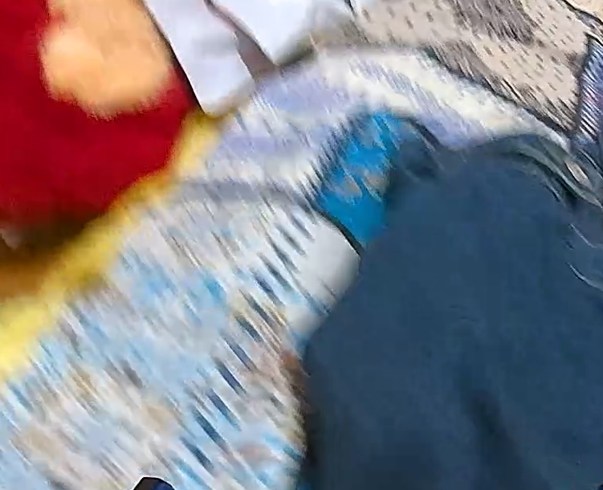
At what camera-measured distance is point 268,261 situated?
21.0 cm

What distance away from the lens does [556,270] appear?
7.06 inches

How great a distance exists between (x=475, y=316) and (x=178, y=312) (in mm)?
115

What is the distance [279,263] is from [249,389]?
5.8cm

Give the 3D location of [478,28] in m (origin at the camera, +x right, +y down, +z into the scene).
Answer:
(0.160, -0.219, 0.428)

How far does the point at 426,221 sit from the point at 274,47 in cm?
25.9

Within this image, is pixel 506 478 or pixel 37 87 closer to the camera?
pixel 506 478

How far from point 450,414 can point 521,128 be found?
27.8 cm

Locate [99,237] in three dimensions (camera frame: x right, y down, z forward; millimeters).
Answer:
(-120, -9, 278)

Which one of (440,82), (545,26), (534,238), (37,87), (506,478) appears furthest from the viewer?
(545,26)

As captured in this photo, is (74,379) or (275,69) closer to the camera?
(74,379)

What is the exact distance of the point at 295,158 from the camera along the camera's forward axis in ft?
0.873

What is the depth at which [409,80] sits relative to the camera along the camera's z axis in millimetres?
361

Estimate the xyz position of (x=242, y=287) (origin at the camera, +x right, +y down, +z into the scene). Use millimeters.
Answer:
(-24, 17, 200)

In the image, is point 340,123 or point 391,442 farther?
point 340,123

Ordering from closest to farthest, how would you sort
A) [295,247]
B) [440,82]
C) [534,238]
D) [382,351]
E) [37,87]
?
[382,351], [534,238], [295,247], [37,87], [440,82]

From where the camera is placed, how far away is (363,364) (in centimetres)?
16.1

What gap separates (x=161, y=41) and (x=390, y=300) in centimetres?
28.2

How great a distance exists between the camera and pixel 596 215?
274 millimetres

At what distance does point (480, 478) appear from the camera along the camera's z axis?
13.1cm

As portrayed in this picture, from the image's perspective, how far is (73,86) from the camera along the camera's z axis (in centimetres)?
30.0

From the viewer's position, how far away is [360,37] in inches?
16.59
